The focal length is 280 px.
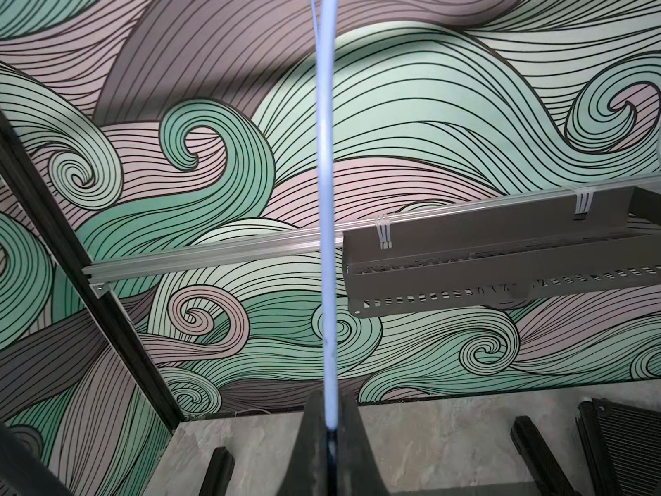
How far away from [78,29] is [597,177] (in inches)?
29.45

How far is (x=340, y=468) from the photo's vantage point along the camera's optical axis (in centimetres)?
6.5

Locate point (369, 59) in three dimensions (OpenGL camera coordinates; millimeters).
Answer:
(51, 231, -363)

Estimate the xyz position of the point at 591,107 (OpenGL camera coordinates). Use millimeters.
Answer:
(352, 177, -375)

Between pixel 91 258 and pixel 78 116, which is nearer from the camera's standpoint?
pixel 78 116

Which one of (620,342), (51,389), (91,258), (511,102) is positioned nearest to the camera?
(511,102)

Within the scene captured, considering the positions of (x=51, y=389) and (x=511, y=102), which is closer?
(x=511, y=102)

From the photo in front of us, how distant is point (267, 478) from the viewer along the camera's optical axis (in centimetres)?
52.0

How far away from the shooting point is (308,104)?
38.9 cm

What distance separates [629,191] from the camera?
38.3cm

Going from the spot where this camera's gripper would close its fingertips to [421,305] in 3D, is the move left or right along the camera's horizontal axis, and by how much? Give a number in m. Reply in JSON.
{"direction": "right", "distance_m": 0.111}

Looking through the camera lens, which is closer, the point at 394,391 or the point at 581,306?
the point at 581,306

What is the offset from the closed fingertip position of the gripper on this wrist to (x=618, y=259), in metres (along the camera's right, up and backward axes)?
(0.308, 0.039, -0.204)

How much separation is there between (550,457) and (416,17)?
0.63 metres

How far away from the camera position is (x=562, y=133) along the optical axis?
393 mm

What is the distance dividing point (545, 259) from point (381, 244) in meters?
0.20

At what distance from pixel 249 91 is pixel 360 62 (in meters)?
0.16

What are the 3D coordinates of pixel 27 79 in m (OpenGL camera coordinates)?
(-0.428, 0.221, -0.385)

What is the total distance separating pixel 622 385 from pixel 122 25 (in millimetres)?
1023

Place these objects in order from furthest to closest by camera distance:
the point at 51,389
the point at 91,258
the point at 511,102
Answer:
the point at 91,258
the point at 51,389
the point at 511,102

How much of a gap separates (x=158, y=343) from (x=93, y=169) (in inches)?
13.68

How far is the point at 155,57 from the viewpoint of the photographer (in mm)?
369

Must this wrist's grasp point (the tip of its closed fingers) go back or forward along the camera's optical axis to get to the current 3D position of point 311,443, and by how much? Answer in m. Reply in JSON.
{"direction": "back", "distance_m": 0.024}

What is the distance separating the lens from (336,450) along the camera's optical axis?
7.0 cm

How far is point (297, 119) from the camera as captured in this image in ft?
1.30

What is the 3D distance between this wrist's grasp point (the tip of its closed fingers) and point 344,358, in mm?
531

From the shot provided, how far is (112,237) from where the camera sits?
0.49m
